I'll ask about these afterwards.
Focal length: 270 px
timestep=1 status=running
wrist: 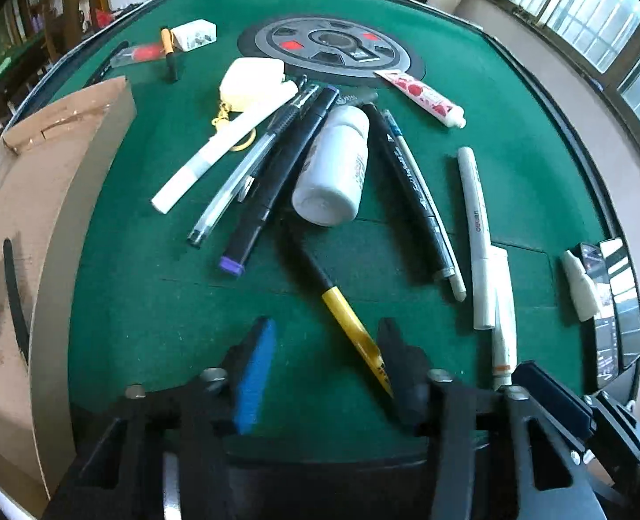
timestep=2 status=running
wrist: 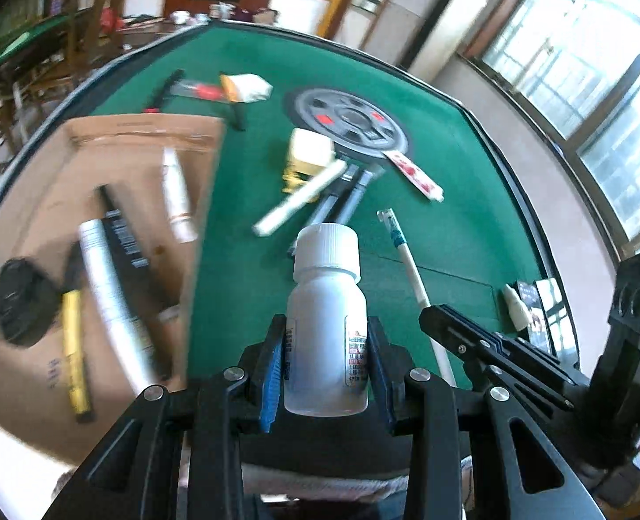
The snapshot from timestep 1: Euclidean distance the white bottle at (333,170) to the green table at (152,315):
0.121 metres
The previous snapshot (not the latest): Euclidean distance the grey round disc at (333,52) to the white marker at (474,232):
0.246 metres
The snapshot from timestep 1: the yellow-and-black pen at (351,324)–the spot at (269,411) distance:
0.059 metres
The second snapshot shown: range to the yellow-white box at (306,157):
0.279 metres
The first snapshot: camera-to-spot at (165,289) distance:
0.129 metres
